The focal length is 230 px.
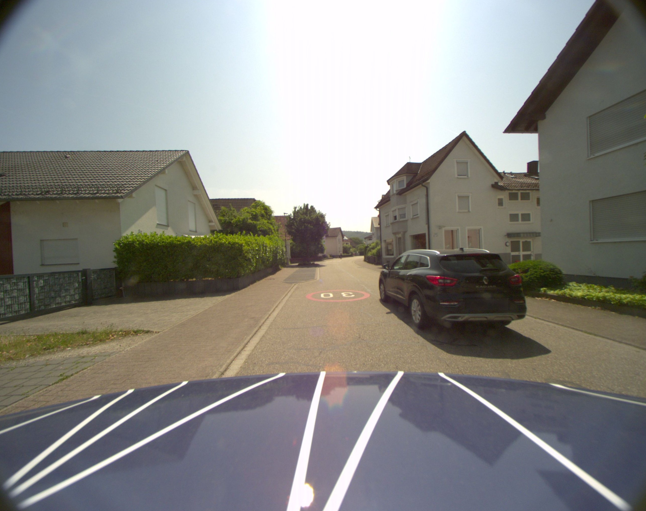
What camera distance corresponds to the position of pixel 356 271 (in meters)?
19.8

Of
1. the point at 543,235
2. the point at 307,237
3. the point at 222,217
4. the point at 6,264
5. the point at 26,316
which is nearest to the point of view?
the point at 26,316

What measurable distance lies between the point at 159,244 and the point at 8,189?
694cm

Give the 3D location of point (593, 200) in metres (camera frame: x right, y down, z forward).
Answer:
(8.71, -1.77, 7.39)

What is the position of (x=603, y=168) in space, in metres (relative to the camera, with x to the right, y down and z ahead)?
(8.68, -2.67, 7.12)

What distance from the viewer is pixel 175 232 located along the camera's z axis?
1441 centimetres

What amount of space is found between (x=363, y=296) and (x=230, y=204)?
2627 cm

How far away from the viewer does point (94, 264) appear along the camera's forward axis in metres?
9.99

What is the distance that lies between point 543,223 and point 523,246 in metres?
11.3

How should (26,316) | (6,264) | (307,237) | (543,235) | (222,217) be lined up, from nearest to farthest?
(26,316) → (543,235) → (6,264) → (222,217) → (307,237)

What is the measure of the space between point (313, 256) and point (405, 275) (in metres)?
48.8

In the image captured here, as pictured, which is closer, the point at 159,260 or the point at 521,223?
the point at 159,260

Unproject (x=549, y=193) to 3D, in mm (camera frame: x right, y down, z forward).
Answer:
(8544, -2335, 8678)

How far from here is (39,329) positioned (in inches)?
236

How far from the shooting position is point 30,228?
9.80m

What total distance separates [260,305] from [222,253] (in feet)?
12.5

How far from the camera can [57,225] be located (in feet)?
32.3

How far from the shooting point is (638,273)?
21.2ft

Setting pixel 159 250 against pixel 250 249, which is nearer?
pixel 159 250

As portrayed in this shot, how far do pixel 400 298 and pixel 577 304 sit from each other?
4.65 metres

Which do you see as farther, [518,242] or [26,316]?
[518,242]

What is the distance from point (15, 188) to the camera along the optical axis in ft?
32.6

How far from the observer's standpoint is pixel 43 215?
32.2 ft
